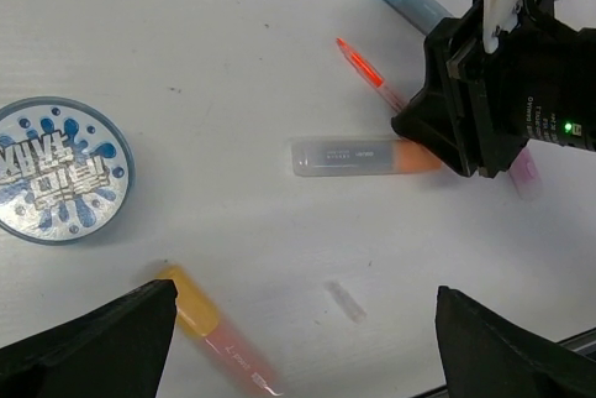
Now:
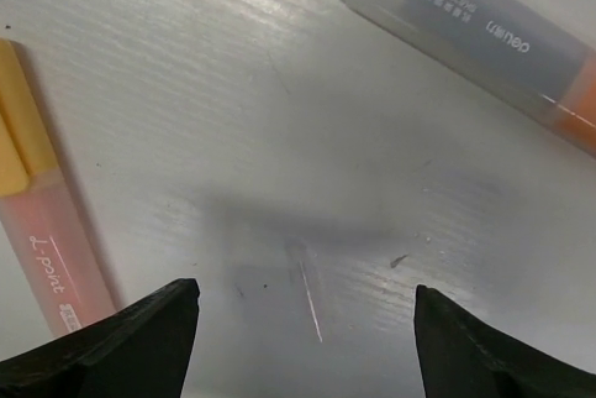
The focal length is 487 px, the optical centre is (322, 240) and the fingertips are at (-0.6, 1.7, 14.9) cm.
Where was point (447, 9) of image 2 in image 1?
[340, 157]
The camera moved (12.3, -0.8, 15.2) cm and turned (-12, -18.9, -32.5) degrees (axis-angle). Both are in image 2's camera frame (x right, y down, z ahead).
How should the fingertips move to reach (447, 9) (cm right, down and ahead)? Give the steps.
Match in image 1: (340, 157)
Lens distortion: small
With the camera's turn undone = (340, 157) rotated by (12, 18.9, 32.5) degrees = (588, 115)
Shift in x = 588 - 447 = 141 px
Pixels from centre = 588 - 322 = 266 px
Depth = (focal length × move right - pixels from centre × move ahead) / shift = (487 × 12.3 - 266 × 15.2) / 141 = (5990.1 - 4043.2) / 141 = 1946.9 / 141 = 13.8 cm
Right of the camera = (x - centre x) × depth / focal length = (447 - 322) × 13.8 / 487 = 3.5 cm
Down from the camera = (y - centre y) × depth / focal length = (9 - 240) × 13.8 / 487 = -6.5 cm
Offset = (right, down, depth) - fingertips = (3.5, -6.5, 13.8) - (-0.6, 1.7, 14.9) = (4.1, -8.2, -1.1) cm
Between the fingers? no
